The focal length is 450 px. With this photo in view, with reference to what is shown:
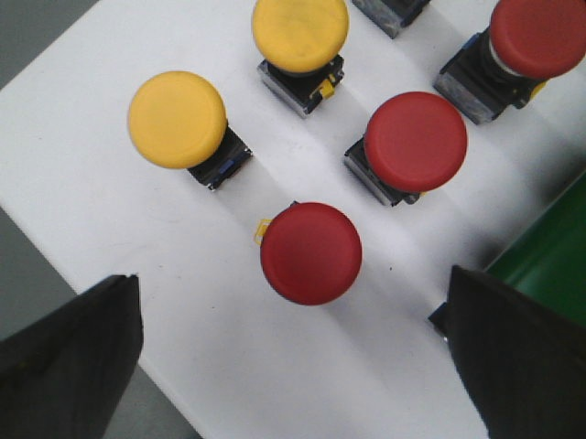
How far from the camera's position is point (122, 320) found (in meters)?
0.103

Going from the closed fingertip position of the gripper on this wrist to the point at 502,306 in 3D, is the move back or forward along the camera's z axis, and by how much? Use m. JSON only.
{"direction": "back", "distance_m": 0.024}

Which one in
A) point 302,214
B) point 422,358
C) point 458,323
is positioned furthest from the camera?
point 422,358

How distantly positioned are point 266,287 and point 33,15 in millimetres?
204

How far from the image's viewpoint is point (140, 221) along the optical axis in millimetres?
246

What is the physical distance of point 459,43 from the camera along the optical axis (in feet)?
0.815

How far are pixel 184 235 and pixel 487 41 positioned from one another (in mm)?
172

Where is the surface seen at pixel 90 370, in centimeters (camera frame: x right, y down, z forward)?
(-4.0, 3.3, 8.9)

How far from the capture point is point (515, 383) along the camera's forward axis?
0.088 m

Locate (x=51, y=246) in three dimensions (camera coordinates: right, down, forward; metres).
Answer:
(-0.131, 0.025, 0.247)

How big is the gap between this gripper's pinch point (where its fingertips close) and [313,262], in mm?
55

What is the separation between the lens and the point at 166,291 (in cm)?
24.2

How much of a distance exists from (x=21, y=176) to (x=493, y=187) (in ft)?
0.837

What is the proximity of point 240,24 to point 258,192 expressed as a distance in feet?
0.311

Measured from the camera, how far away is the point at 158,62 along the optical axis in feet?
0.827

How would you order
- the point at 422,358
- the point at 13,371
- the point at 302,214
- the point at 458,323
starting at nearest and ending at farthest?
the point at 13,371 < the point at 458,323 < the point at 302,214 < the point at 422,358

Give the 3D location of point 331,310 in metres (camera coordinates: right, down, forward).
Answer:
(0.020, 0.058, 0.239)

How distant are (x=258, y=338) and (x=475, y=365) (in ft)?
0.499

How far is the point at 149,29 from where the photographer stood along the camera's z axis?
254 millimetres

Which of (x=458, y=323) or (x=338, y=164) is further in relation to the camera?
(x=338, y=164)

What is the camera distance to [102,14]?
0.839 ft

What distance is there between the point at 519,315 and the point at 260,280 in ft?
0.545

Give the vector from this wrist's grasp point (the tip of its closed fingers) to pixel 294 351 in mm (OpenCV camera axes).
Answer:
(1, 46, 121)

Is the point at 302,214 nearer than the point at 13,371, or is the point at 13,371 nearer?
the point at 13,371

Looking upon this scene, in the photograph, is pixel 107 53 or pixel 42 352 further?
pixel 107 53

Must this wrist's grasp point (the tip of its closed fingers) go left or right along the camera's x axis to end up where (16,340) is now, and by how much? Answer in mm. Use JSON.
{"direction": "left", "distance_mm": 48}

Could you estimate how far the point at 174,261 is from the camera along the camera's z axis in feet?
0.799
